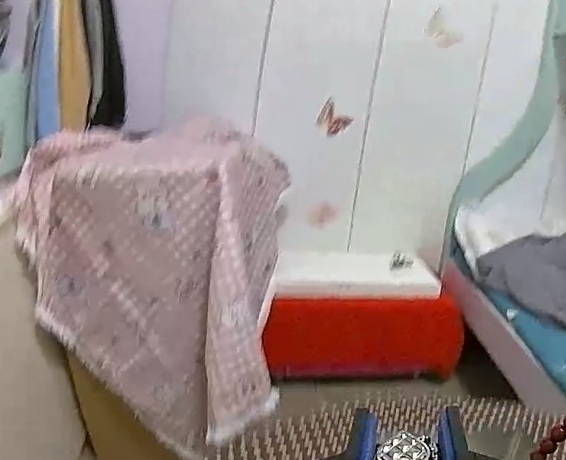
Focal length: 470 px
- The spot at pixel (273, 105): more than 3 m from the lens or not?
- no
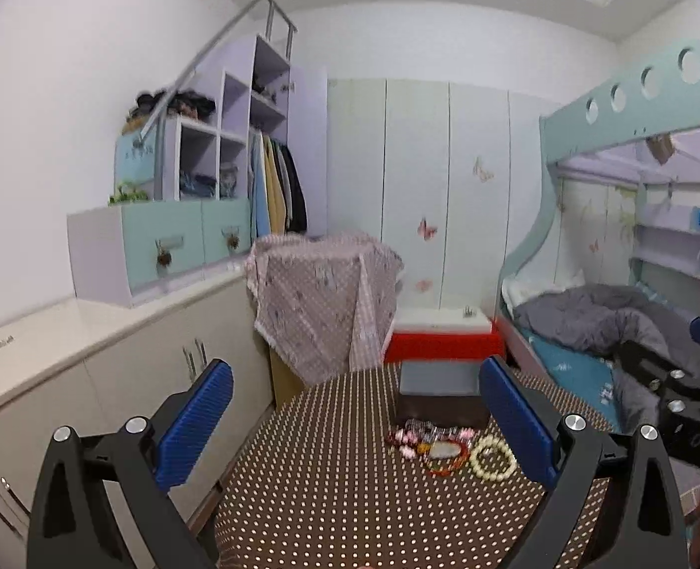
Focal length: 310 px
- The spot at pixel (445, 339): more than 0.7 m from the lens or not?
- yes
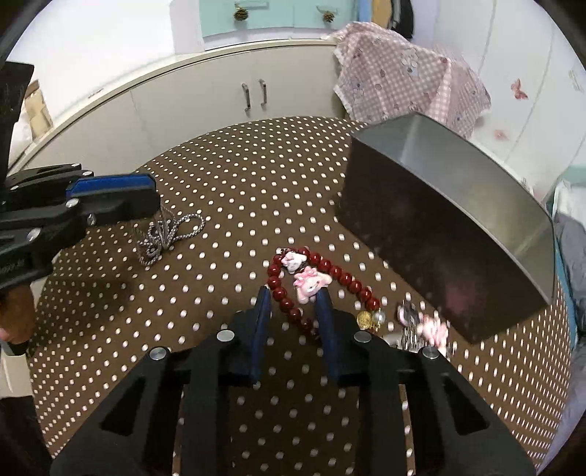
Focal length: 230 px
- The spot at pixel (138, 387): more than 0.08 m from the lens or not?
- no
